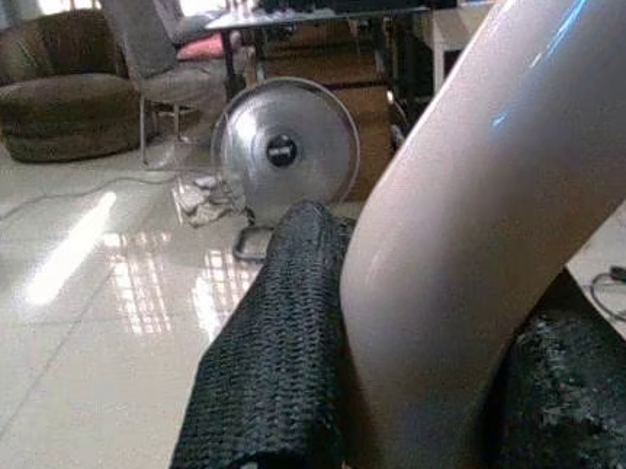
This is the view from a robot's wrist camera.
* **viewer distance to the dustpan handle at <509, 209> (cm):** 6.0
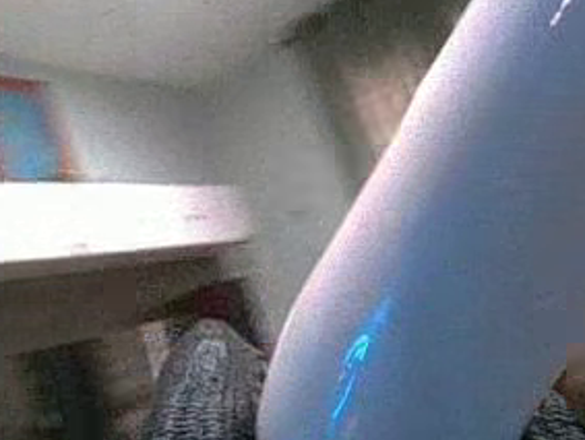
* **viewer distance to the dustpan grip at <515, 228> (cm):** 6.6
